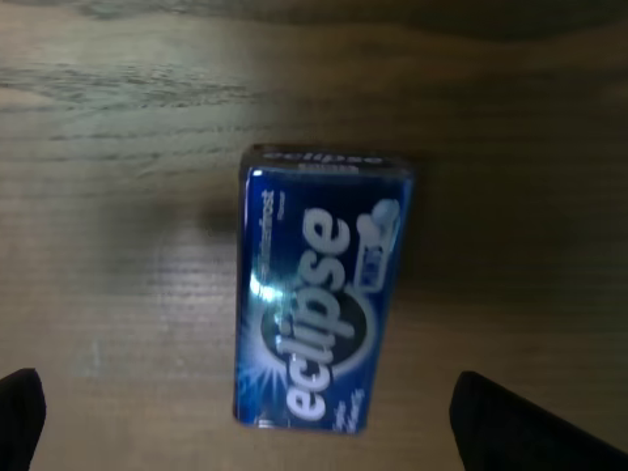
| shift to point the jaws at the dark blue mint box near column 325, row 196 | 1.5 centimetres to the right, 3.8 centimetres up |
